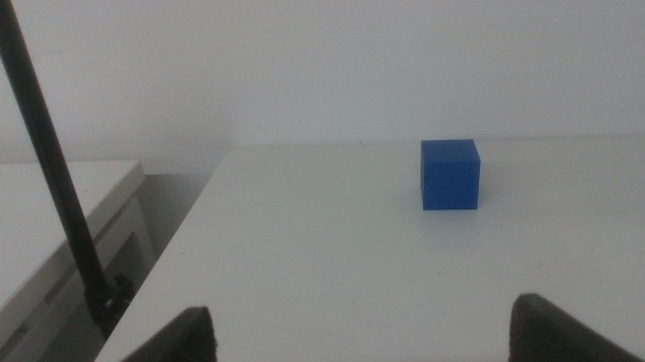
Q1. On which side, left or right, of the fingers is the thin black pole @ [46, 162]?
A1. left

Q2. After a 18 cm push forward along its pointing axis, is the end effector still shy of the thin black pole @ [46, 162]? True or false?
A2. true

